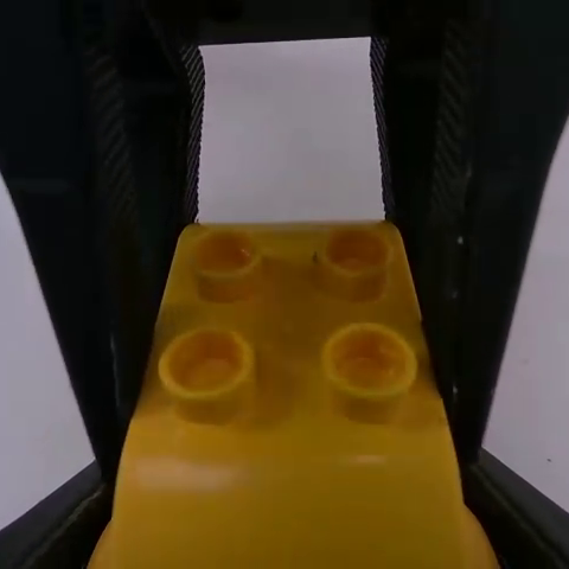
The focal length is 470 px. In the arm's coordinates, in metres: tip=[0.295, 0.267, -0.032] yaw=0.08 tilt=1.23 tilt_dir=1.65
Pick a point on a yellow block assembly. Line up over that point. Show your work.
Yellow block assembly: pixel (289, 441)
Spot straight below the gripper: (296, 460)
Offset right in the image: about 0.000 m
Offset up in the image: about -0.016 m, after correcting for the viewing angle (in raw pixels, the point is above the landing spot)
Image right, in the arm's axes = (cos(yaw), sin(yaw)) = (cos(0.08), sin(0.08)) = (0.997, 0.080)
Image up, in the arm's axes = (-sin(yaw), cos(yaw)) = (-0.080, 0.997)
Move = offset right * image right + offset up * image up = 0.000 * (0.997, 0.080) + (-0.016) * (-0.080, 0.997) = (0.001, -0.016) m
New position = tip + move = (0.295, 0.267) + (0.001, -0.016) = (0.296, 0.251) m
Distance to move = sqrt(0.001^2 + (-0.016)^2) = 0.016 m
Lined up to begin with (within 0.02 m)? 0.016 < 0.02, so yes
